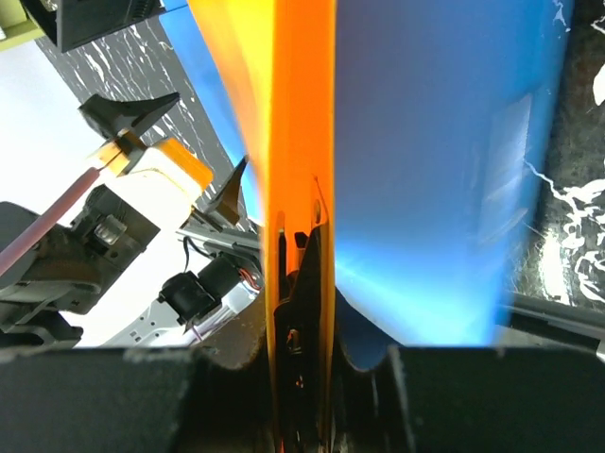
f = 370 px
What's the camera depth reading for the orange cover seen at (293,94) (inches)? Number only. 3.0
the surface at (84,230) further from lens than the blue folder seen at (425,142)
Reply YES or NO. YES
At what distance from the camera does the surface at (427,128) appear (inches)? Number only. 8.6
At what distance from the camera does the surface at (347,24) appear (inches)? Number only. 8.3
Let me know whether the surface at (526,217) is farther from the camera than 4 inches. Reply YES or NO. YES
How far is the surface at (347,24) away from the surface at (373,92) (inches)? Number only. 1.6
